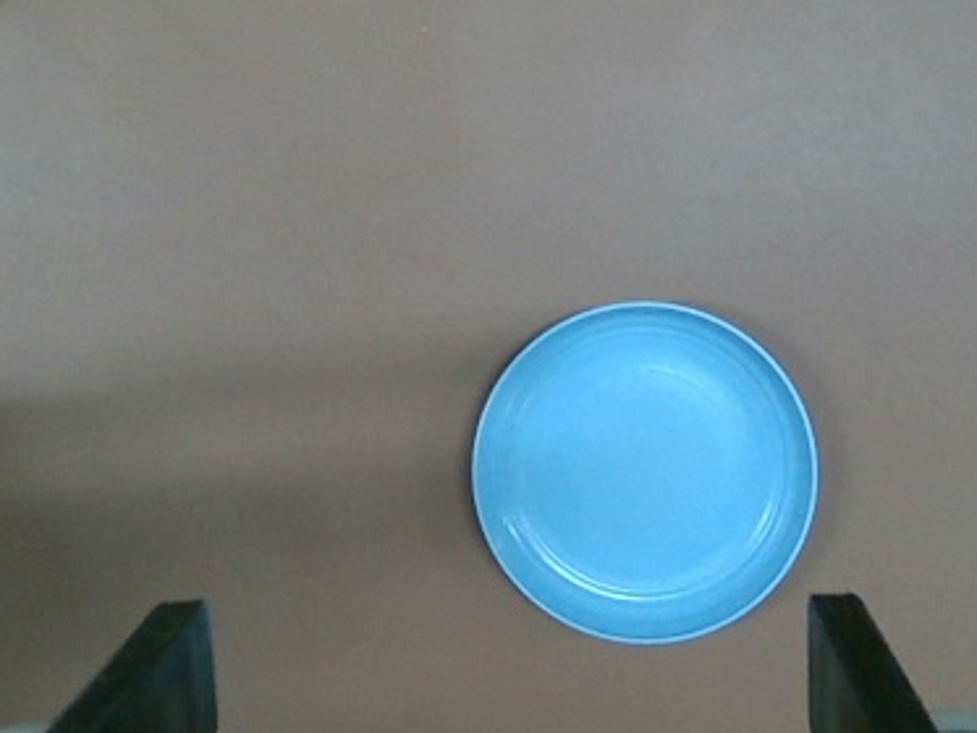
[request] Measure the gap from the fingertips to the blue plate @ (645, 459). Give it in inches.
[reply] 17.3 inches
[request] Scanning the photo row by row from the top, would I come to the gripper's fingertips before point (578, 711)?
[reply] yes
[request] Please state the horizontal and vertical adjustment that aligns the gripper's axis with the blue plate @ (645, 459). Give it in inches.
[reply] right: 2.1 inches, down: 4.6 inches
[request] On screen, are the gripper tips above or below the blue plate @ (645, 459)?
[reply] below
